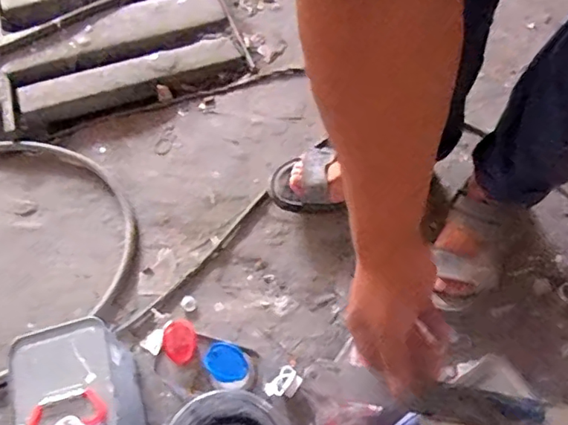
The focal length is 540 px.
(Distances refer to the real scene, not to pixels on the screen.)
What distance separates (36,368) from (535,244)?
0.70m

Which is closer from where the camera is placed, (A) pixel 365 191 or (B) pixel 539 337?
(A) pixel 365 191

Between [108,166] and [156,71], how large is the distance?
0.676 feet

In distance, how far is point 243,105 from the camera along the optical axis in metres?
0.97

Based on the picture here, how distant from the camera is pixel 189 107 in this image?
3.225ft

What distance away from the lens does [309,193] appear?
0.81 m

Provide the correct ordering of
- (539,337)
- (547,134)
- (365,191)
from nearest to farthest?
(365,191), (547,134), (539,337)

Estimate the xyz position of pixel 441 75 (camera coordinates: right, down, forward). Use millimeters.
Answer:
(103, -89, 349)

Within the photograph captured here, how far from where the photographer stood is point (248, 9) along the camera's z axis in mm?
1086

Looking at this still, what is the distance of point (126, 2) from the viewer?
3.515 ft

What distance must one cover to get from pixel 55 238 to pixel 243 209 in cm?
29.9

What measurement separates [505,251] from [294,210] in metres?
0.33

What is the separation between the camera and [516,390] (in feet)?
1.57

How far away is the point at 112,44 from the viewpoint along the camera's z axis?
1024mm

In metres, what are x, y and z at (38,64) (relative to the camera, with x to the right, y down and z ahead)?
(-0.451, -0.272, 0.985)

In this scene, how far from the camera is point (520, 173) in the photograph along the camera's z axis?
676mm

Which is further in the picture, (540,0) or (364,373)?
(540,0)

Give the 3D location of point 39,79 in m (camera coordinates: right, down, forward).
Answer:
(-0.440, -0.239, 0.967)

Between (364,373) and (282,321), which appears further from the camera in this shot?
(282,321)

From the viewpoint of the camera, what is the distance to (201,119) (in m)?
0.97

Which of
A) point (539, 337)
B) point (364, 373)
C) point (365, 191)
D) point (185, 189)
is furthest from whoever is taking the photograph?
point (185, 189)

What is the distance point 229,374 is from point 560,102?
47.9 cm

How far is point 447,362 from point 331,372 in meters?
0.32
